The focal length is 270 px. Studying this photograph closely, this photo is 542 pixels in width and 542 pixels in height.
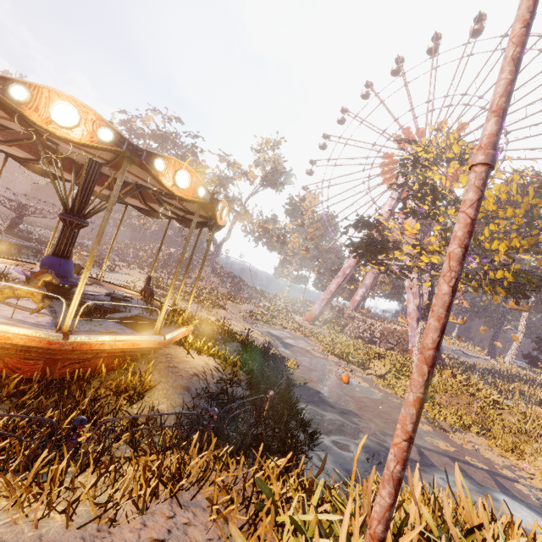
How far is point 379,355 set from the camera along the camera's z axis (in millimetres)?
20625

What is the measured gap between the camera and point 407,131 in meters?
40.6

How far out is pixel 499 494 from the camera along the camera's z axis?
26.6 ft

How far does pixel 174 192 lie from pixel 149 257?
50859 millimetres

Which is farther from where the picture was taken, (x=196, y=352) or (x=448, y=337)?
(x=448, y=337)

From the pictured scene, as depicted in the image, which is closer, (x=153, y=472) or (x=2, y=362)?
(x=153, y=472)

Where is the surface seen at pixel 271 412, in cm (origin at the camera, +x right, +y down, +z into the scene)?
(1, 371, 713)

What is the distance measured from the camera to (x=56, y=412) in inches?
157

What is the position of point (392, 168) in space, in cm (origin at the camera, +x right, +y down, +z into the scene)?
(1826, -1546, 4072)

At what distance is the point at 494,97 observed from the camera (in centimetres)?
260

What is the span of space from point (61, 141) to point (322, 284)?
61.6 meters

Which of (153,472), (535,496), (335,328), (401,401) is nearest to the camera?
(153,472)

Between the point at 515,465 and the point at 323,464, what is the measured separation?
42.5 feet

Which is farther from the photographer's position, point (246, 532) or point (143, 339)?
point (143, 339)

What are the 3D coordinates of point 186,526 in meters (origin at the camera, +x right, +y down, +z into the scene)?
(-0.93, 2.81, 2.98)

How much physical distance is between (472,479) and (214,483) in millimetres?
9463

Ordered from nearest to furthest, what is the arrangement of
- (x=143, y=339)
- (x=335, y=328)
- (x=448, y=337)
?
(x=143, y=339) → (x=335, y=328) → (x=448, y=337)

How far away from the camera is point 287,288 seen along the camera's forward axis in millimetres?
79688

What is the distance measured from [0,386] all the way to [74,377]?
1097 millimetres

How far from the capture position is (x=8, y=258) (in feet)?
31.2

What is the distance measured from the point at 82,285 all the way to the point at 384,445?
9.78 metres

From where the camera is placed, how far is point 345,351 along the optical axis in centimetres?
2217

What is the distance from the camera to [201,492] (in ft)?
12.0
